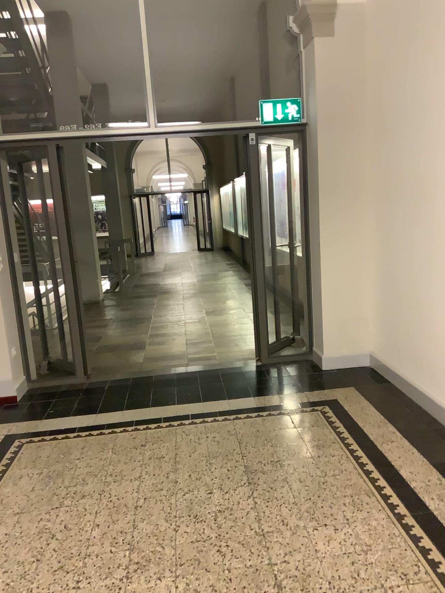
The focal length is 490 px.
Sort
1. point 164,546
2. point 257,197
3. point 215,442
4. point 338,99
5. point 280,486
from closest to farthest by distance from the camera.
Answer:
point 164,546 → point 280,486 → point 215,442 → point 338,99 → point 257,197

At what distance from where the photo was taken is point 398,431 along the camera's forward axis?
3.12m

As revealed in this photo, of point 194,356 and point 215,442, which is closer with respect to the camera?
point 215,442

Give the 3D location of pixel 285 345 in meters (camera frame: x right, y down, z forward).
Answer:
(0.64, 0.55, 4.94)

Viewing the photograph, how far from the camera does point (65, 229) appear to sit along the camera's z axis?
4344mm

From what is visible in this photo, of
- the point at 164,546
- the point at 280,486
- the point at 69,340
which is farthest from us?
the point at 69,340

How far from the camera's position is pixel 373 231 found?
4.20 m

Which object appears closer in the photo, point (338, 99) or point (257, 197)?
point (338, 99)

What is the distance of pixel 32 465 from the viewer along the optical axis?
2.99 m

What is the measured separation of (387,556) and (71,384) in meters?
3.10

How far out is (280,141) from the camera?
4.71 meters

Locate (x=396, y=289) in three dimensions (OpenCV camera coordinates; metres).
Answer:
(1.35, 0.00, 3.80)

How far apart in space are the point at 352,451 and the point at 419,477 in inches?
16.3

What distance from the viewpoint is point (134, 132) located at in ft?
13.9

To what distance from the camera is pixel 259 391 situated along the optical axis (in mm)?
3992

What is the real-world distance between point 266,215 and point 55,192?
1.87m

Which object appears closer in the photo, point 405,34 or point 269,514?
point 269,514

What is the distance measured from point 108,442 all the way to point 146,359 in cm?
170

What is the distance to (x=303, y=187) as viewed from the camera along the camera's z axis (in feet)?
14.8

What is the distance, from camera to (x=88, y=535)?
7.61 feet

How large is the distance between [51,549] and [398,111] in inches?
135

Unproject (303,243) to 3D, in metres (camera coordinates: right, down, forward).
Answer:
(0.79, -0.45, 4.73)

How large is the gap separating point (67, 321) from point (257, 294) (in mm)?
1880
